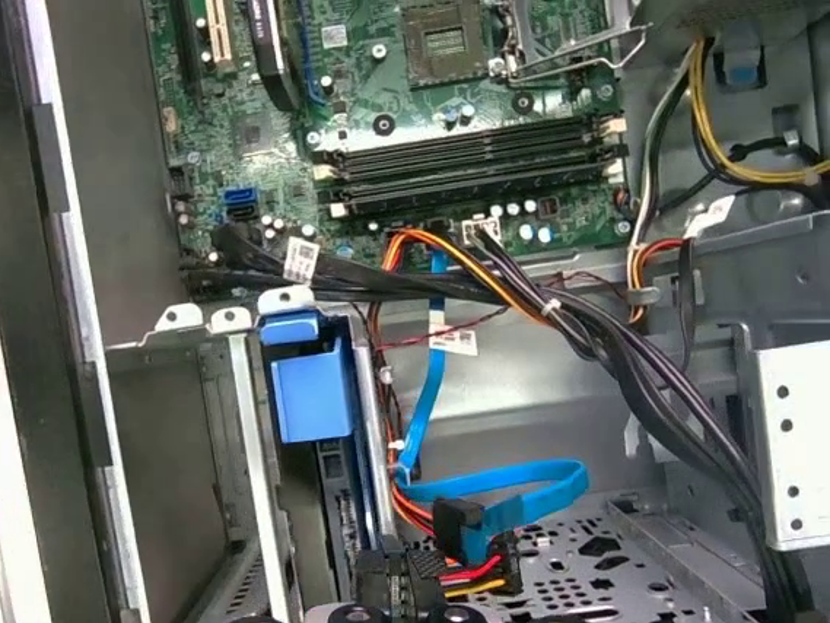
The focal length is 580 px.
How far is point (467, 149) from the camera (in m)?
0.304
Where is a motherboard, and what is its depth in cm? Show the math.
Pixel: (336, 123)
Endpoints: (164, 132), (623, 132)
Span in the image = 623 - 164 = 459 px
Physical span ≈ 24.1 cm
Distance = focal length * physical span / span in the image = 580 * 24.1 / 459 = 30.5 cm
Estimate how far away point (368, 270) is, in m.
0.248
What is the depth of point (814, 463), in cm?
16.9
